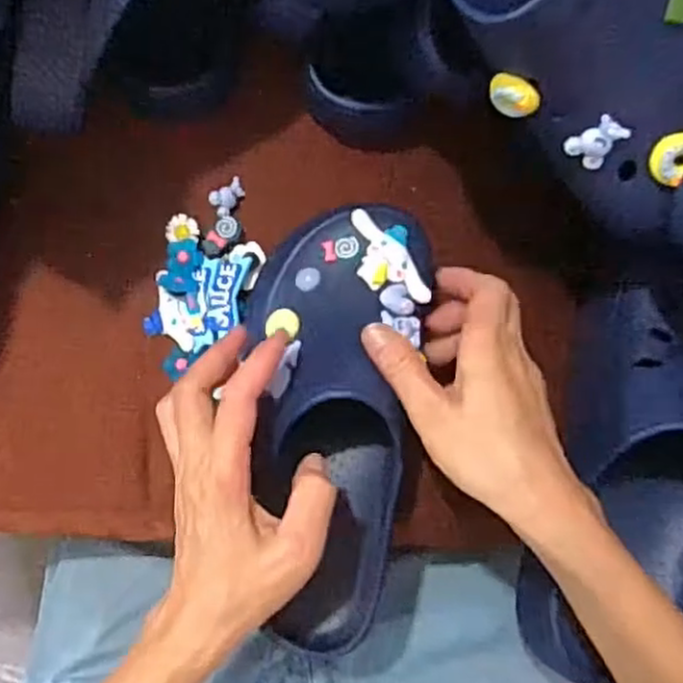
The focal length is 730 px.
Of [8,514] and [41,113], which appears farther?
[8,514]

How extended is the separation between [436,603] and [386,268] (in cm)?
28.2

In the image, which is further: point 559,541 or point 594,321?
point 594,321

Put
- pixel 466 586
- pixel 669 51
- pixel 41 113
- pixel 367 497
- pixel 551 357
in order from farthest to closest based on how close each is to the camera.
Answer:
pixel 466 586
pixel 551 357
pixel 367 497
pixel 41 113
pixel 669 51

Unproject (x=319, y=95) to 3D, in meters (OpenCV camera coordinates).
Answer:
(-0.016, -0.161, 0.477)

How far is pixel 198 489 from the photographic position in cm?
35.2

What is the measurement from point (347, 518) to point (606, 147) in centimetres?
24.5

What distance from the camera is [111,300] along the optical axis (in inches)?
18.29

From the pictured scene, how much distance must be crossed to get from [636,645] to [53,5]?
414 mm

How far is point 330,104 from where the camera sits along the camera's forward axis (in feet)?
1.573

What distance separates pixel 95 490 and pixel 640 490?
33.5cm

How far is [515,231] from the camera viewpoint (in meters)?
0.494

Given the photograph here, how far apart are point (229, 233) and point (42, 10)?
171mm

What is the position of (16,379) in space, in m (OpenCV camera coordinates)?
(-0.211, 0.025, 0.455)

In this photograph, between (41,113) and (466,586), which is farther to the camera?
(466,586)

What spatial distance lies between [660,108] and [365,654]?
409mm

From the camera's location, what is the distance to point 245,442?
13.89 inches

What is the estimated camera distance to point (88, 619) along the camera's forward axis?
54.0 cm

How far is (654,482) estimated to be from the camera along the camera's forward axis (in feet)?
1.516

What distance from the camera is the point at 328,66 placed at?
0.465 metres

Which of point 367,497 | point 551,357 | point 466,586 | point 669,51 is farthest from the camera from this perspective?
point 466,586

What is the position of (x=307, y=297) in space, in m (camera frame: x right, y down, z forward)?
(-0.022, -0.026, 0.428)

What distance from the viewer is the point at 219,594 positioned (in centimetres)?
34.2
